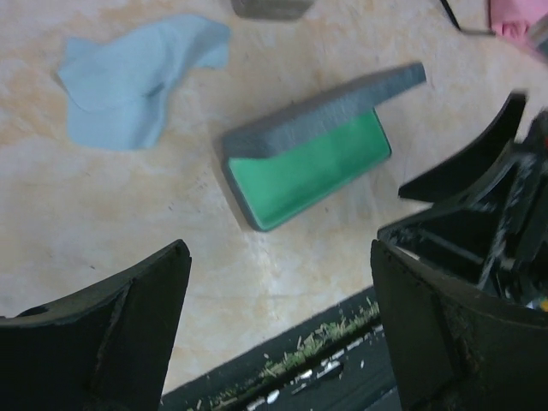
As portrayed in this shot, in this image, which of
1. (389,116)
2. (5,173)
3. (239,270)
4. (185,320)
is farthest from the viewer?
(389,116)

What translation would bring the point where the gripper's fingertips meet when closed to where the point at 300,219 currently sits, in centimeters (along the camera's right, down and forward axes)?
(1.9, -0.7, 14.6)

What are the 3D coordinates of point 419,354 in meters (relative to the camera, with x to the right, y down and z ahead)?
(0.040, 0.043, 0.095)

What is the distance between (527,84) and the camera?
481 millimetres

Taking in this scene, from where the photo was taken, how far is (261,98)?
0.927 ft

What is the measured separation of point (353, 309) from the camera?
0.336 m

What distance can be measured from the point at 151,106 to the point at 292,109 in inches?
3.94

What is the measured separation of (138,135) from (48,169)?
0.195ft

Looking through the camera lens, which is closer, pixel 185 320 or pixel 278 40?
pixel 185 320

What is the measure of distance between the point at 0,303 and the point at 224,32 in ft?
0.787

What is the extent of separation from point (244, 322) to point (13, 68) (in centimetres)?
23.3

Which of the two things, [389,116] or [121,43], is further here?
[389,116]

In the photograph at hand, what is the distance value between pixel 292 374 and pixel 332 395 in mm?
44

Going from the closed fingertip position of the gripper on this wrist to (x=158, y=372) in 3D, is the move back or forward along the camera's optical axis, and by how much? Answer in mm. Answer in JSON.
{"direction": "back", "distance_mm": 39}

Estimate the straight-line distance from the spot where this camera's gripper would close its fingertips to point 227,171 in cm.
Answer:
12.9

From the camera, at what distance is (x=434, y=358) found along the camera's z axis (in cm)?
8.6

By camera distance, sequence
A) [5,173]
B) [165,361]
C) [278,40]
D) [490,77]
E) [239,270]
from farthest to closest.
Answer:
[490,77]
[278,40]
[239,270]
[5,173]
[165,361]

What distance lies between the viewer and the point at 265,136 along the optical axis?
0.632 feet

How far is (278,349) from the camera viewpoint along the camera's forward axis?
0.291 meters

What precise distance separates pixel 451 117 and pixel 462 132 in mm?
26

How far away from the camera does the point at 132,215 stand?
0.764 feet

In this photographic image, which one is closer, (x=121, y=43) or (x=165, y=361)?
(x=165, y=361)

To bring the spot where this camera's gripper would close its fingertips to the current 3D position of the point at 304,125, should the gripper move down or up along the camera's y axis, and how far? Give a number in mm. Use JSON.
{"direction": "up", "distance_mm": 68}

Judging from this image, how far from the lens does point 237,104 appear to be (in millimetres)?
273

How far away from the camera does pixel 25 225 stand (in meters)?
0.204

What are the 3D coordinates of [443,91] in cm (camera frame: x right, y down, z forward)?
(19.5, -13.6, 39.3)

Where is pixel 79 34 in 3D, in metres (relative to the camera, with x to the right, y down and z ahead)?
(-0.134, -0.115, 0.222)
